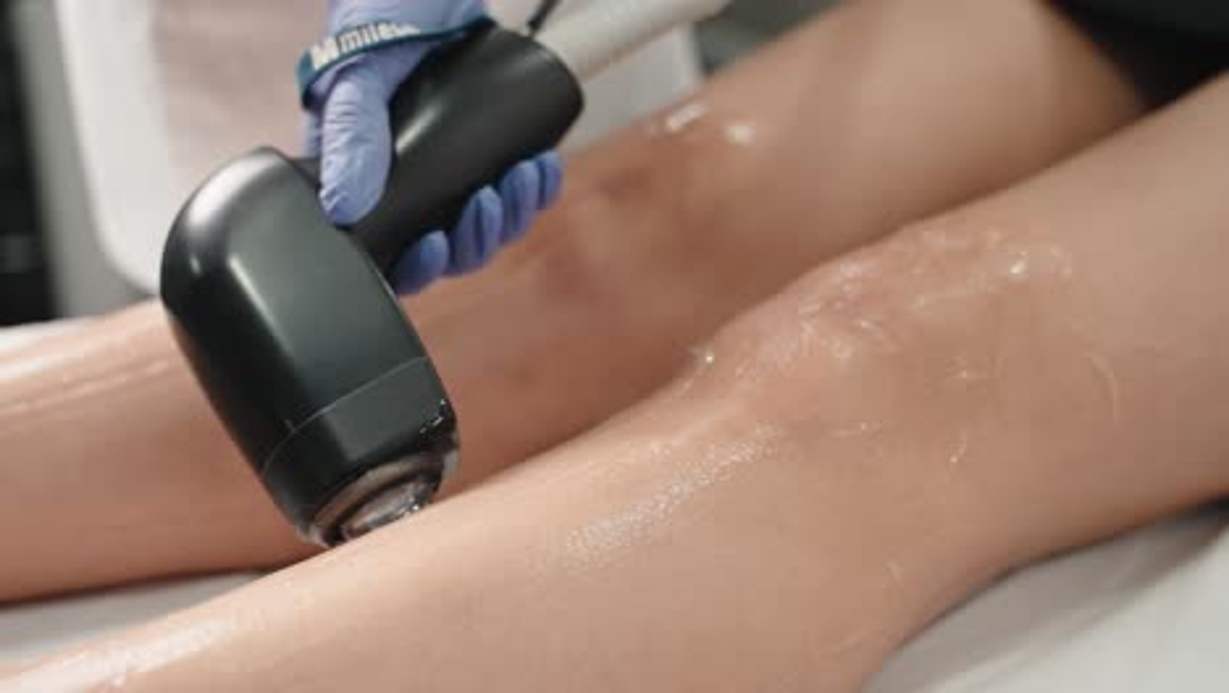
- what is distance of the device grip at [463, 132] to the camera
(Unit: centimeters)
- 74.2 centimeters.
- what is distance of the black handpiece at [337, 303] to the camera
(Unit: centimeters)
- 67.0 centimeters.
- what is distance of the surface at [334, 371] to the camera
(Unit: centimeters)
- 65.9 centimeters.
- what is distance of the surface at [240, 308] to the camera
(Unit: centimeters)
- 66.7 centimeters.
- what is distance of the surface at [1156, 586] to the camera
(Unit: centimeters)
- 74.8 centimeters.
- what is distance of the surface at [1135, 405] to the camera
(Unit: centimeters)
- 74.1 centimeters.
